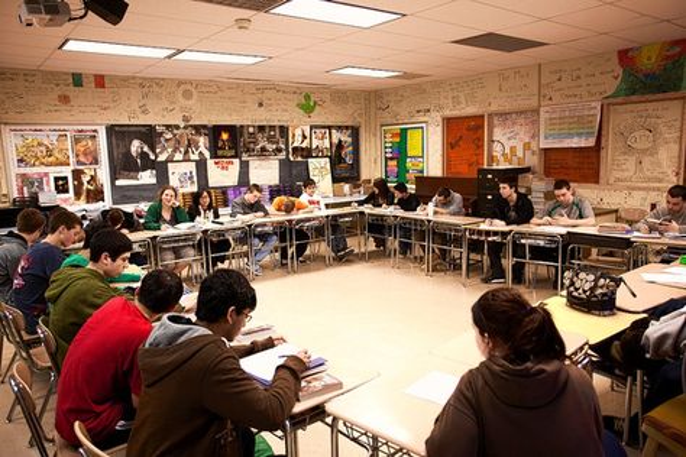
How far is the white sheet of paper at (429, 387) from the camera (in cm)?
188.2
